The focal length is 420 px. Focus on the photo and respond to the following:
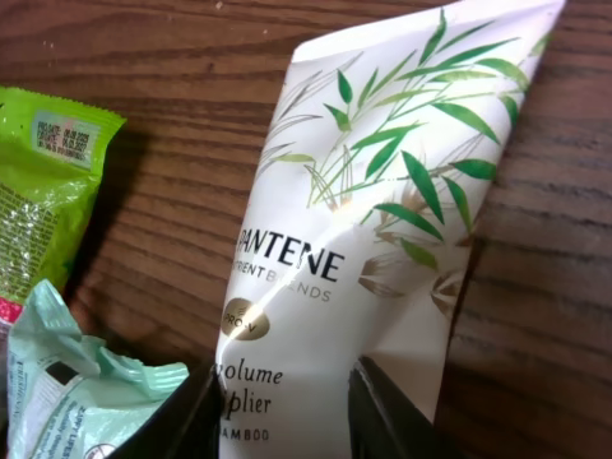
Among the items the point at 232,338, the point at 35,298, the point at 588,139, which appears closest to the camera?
the point at 232,338

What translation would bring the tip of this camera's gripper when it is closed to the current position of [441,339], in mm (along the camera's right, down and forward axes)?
(36, -9, 3)

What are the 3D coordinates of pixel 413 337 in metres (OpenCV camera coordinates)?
(0.024, 0.024, 0.093)

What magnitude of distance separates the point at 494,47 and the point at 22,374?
0.16m

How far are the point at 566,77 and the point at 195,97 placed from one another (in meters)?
0.12

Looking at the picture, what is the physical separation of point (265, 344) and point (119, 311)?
100mm

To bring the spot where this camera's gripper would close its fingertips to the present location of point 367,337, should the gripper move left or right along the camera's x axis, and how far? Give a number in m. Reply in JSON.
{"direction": "right", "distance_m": 0.017}

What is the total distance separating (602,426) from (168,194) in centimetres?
14.6

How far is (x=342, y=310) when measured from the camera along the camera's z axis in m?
0.09

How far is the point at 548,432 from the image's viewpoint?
10.0 centimetres

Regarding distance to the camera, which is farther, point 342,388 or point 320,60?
point 320,60

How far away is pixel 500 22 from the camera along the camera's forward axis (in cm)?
9.0

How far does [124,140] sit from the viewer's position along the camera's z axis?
0.555ft

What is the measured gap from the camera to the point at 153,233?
0.513ft

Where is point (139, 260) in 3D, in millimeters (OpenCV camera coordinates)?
(-65, 12, 158)

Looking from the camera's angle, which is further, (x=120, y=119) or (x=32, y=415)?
(x=120, y=119)

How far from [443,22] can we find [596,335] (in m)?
0.08

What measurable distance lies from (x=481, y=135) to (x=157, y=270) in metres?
0.12

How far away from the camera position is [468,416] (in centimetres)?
10.7

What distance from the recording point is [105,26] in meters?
0.18

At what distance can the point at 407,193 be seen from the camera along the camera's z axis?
8.6 centimetres

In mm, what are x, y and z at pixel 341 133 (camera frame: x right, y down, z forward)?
(8, -22, 94)

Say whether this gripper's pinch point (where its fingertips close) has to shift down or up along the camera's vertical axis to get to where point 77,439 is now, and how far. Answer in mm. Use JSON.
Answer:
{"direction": "down", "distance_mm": 23}

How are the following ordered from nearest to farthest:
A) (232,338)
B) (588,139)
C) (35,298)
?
(232,338) → (588,139) → (35,298)

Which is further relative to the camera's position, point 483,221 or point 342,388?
point 483,221

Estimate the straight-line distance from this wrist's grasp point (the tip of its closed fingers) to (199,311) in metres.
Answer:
0.06

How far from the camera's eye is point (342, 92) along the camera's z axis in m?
0.10
